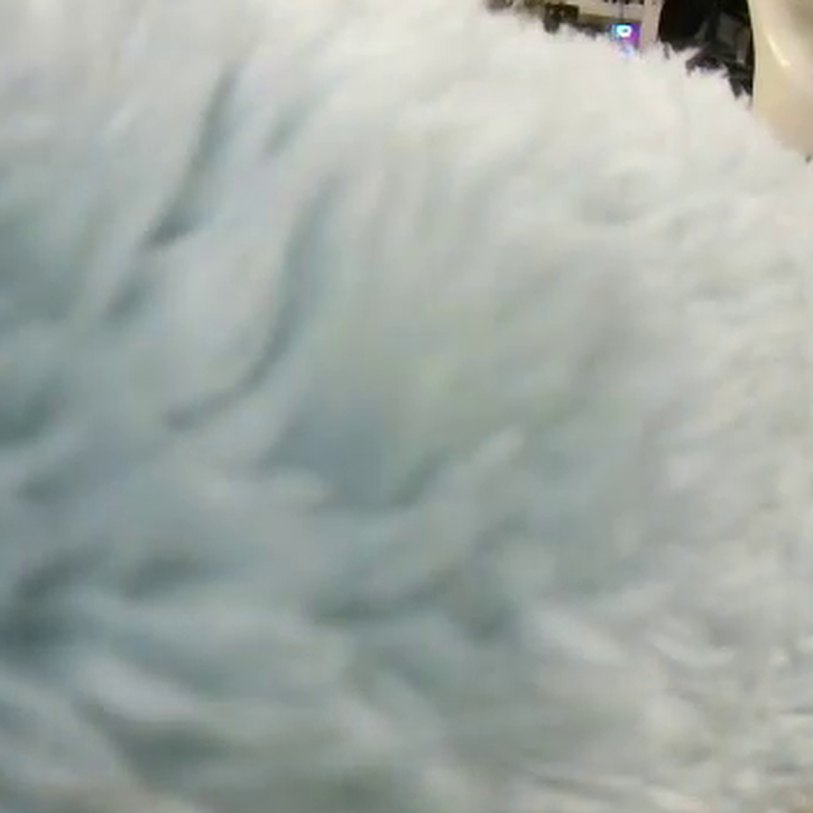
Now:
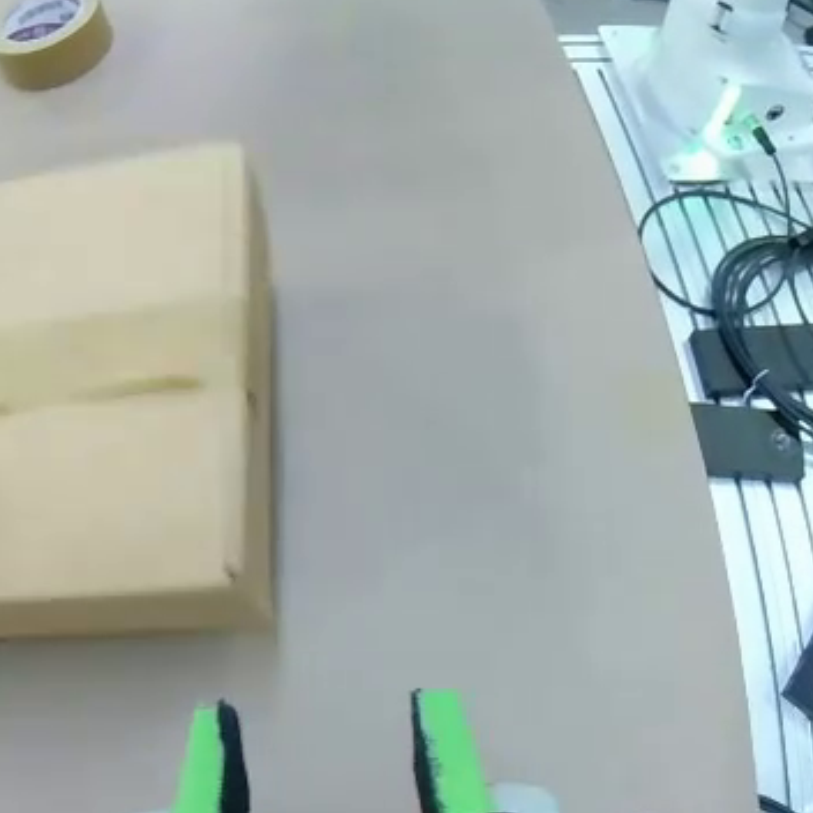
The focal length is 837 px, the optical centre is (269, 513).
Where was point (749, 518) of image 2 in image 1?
out of view
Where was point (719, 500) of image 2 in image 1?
out of view
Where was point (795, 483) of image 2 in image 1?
out of view
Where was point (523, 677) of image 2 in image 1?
out of view
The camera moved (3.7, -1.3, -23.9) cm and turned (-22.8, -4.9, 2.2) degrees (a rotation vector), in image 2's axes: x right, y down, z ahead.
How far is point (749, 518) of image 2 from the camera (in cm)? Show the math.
Same point in image 1: out of view, so can't triangulate
Depth ≈ 61.2 cm
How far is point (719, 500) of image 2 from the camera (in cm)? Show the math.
Same point in image 1: out of view, so can't triangulate
Depth ≈ 62.0 cm
